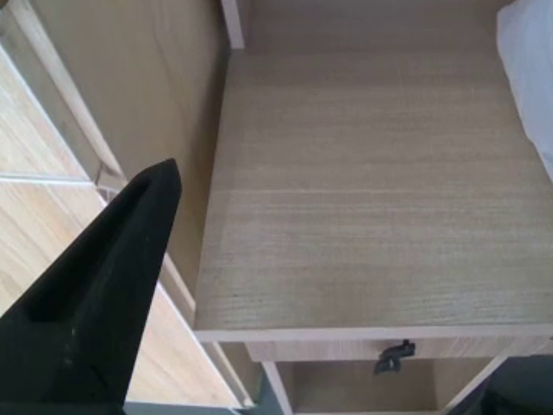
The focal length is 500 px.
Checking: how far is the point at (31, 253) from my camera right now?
I'd estimate 430mm.

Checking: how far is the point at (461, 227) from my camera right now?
I'd estimate 418mm.

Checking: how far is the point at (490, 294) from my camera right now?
I'd estimate 385mm.

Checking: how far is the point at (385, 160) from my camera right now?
I'd estimate 460mm.

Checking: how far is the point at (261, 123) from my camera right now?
I'd estimate 491mm.

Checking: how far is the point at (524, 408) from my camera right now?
I'd estimate 966mm.

